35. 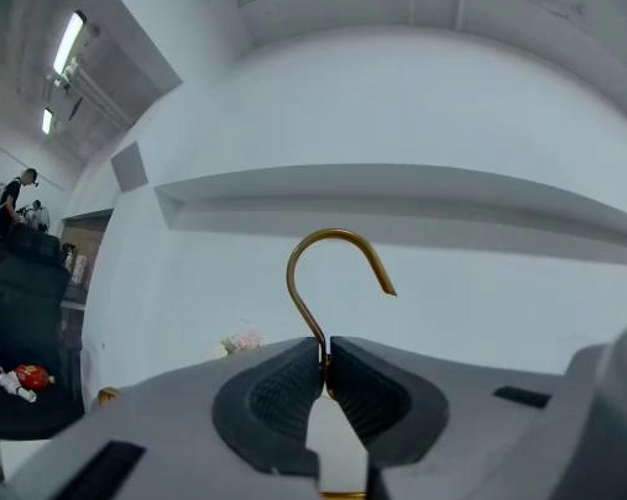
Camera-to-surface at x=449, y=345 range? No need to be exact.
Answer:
378 mm
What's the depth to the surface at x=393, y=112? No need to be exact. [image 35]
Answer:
450 mm
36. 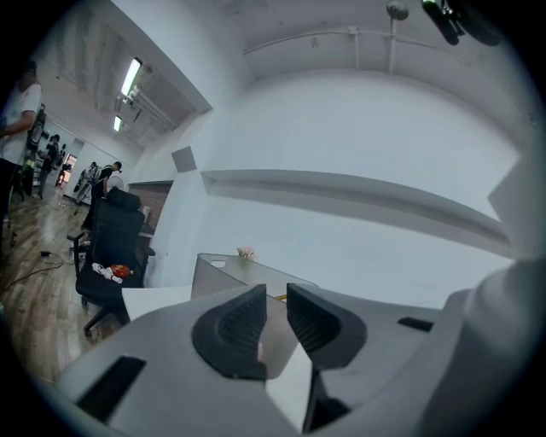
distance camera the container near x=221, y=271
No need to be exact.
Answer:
289 mm
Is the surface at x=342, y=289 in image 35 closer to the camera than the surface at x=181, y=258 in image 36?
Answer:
yes
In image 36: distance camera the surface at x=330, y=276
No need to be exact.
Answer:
579 mm
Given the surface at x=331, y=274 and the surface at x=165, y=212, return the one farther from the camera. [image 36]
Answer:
the surface at x=165, y=212
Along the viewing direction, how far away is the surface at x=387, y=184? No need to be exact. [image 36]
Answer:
472 mm
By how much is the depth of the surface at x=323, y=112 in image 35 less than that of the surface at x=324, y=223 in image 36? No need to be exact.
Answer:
143 mm
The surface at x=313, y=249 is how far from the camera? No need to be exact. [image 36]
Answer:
648 mm
